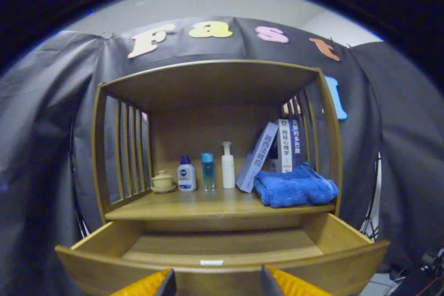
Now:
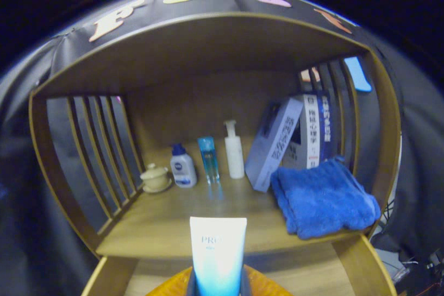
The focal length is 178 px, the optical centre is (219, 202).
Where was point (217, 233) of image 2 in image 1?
moved
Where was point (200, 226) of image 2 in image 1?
moved
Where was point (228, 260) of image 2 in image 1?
moved
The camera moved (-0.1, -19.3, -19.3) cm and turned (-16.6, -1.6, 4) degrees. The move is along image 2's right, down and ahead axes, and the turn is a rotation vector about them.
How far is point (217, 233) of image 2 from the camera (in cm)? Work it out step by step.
Same point in image 1: it moved, so can't triangulate
Depth by eye: about 12.1 cm
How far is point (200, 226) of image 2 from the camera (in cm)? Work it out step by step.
Same point in image 1: it moved, so can't triangulate
Depth by eye: about 12.2 cm
